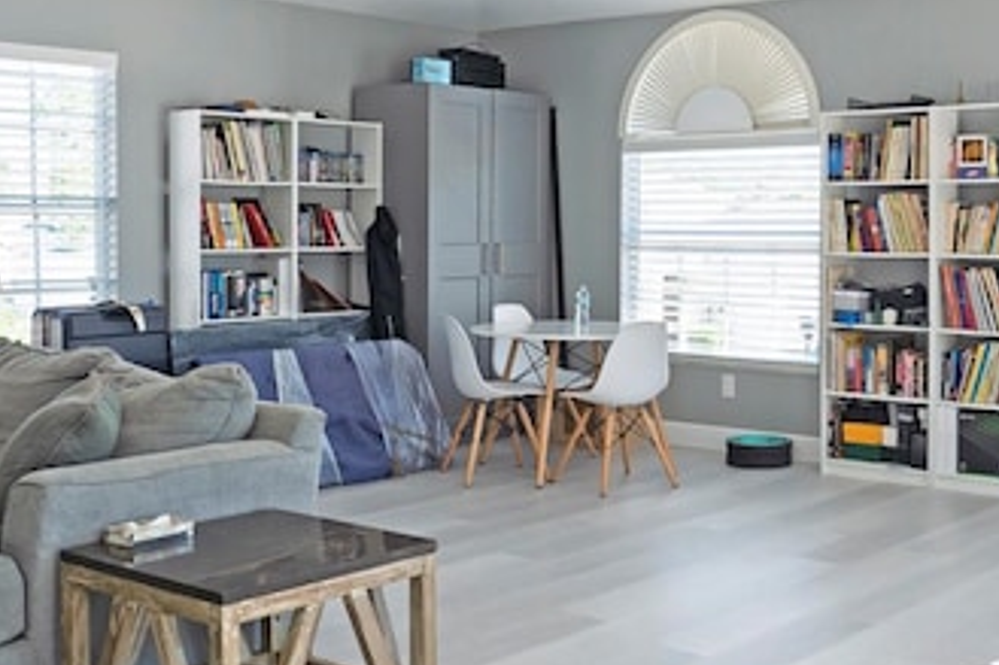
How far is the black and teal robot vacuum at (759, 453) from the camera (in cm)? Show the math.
Opposite edges: (724, 450), (793, 450)
Physical span ≈ 36.0 cm
Apparent span = 793 - 724 = 69 px
Focal length ≈ 1390 px
Distance = focal length × physical span / apparent span = 1390 × 36.0 / 69 = 725.2 cm
